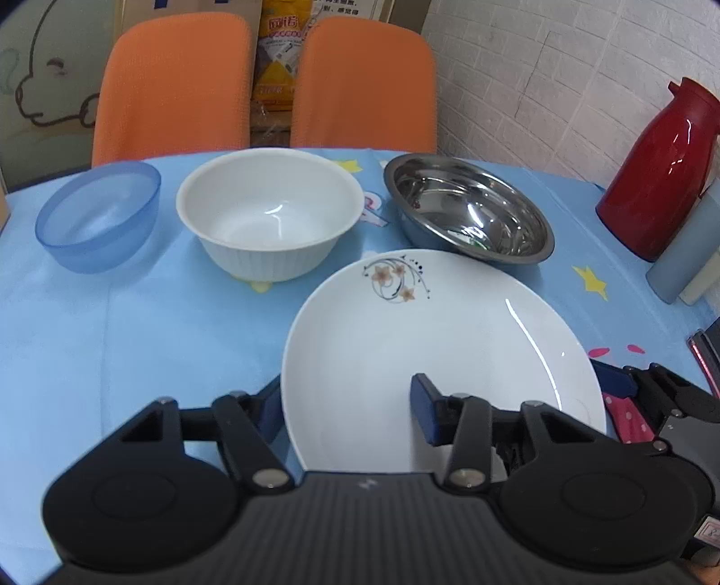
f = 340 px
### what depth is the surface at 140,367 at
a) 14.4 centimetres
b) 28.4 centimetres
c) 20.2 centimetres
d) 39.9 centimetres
a

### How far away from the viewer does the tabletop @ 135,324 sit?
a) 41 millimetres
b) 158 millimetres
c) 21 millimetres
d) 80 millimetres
b

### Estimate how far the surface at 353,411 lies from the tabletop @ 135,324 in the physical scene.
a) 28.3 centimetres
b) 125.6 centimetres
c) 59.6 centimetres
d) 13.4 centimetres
d

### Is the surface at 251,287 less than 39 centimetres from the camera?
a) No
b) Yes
b

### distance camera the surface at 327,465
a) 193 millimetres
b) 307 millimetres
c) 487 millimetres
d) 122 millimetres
d

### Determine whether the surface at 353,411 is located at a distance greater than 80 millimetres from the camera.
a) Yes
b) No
a

